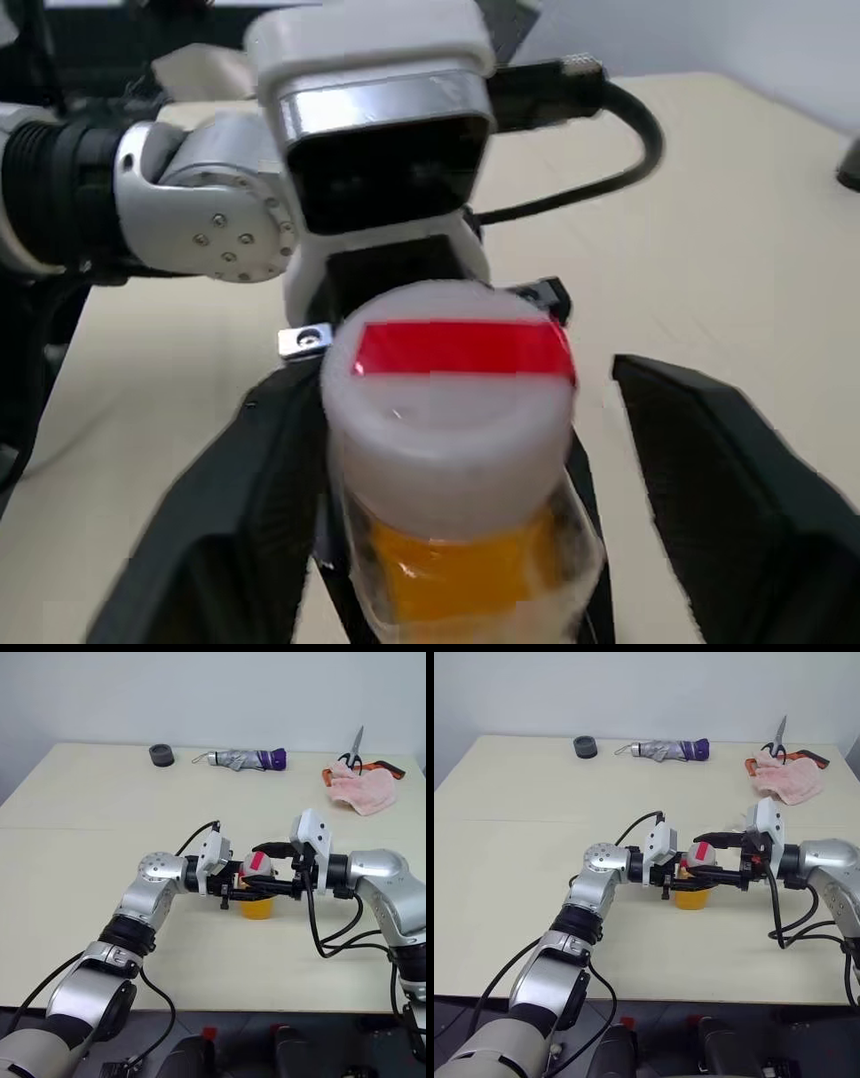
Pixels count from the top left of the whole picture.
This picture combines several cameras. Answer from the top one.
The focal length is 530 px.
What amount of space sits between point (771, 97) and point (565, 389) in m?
0.756

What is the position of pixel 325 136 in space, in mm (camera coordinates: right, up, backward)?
(-17, 32, -90)

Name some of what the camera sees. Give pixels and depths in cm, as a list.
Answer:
- pale cap [449,389]: 7.6 cm

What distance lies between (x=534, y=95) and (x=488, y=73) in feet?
0.047

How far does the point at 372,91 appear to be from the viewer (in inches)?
3.67

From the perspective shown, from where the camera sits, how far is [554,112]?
116 mm

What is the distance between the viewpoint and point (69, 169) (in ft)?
0.611

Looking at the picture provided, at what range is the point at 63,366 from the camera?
0.976 feet

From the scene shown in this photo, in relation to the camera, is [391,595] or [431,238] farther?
[431,238]

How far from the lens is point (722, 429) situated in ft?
0.232

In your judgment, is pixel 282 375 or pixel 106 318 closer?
pixel 282 375

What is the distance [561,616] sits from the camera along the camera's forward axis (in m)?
0.089

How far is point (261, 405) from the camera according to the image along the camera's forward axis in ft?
0.259

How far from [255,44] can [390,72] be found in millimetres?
24

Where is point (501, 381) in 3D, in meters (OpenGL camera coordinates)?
(0.012, -0.008, -0.077)

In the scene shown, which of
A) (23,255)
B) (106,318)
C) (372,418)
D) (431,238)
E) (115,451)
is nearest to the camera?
(372,418)

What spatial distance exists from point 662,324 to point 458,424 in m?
0.293

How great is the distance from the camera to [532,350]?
0.261 ft
